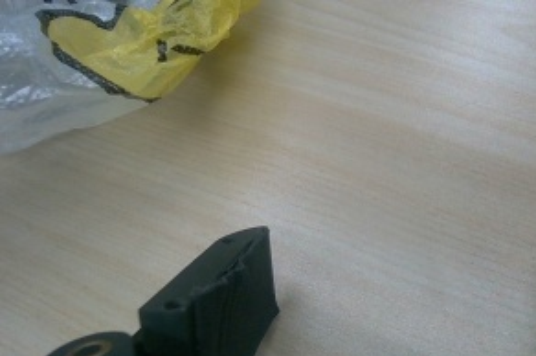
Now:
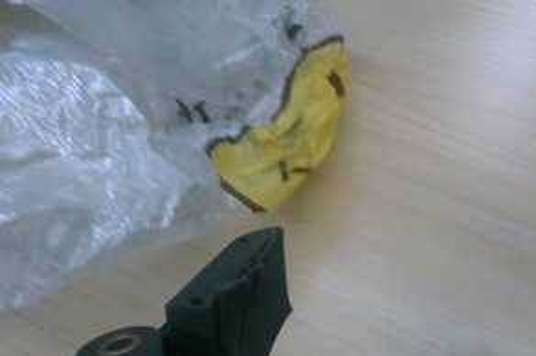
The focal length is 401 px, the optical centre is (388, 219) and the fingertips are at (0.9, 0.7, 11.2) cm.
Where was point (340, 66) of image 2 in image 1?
out of view
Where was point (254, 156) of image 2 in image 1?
[128, 40]
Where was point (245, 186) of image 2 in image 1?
[108, 68]
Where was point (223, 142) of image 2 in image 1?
[79, 18]
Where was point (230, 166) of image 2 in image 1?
[90, 48]
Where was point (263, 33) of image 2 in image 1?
out of view
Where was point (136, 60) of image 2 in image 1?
out of view
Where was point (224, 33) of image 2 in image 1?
out of view
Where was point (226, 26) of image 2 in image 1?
out of view
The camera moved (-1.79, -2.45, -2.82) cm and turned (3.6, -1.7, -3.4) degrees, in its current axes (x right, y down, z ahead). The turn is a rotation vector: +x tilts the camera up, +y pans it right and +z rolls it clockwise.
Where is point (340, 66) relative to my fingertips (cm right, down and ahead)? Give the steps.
Match in image 1: out of view, so can't triangulate
Estimated depth ≈ 17.3 cm
Right of the camera = (x - centre x) * depth / focal length = (340 - 388) * 17.3 / 401 = -2.1 cm
Down from the camera = (y - centre y) * depth / focal length = (66 - 219) * 17.3 / 401 = -6.6 cm
Offset = (right, down, depth) - fingertips = (-2.1, -6.6, 17.3) - (0.9, 0.7, 11.2) = (-3.0, -7.3, 6.1) cm
Between the fingers? no
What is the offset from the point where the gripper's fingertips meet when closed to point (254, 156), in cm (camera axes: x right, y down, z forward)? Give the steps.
Match in image 1: (128, 40)
Lens distortion: small
Corrected for the turn = (128, 40) rotated by (-3.6, 1.7, 3.4) degrees = (161, 58)
Disparity in y = 58 - 156 = -98 px
Pixels from centre = 58 - 219 = -161 px
Depth = (focal length * move down - pixels from centre * move ahead) / disparity = (401 * (-2.45) - (-161) * (-2.82)) / (-98) = (-982.45 - 454.02) / (-98) = -1436.47 / (-98) = 14.7 cm
Right of the camera = (x - centre x) * depth / focal length = (254 - 388) * 14.7 / 401 = -4.9 cm
Down from the camera = (y - centre y) * depth / focal length = (156 - 219) * 14.7 / 401 = -2.3 cm
Offset = (right, down, depth) - fingertips = (-4.9, -2.3, 14.7) - (0.9, 0.7, 11.2) = (-5.8, -3.0, 3.5) cm
Between the fingers? no
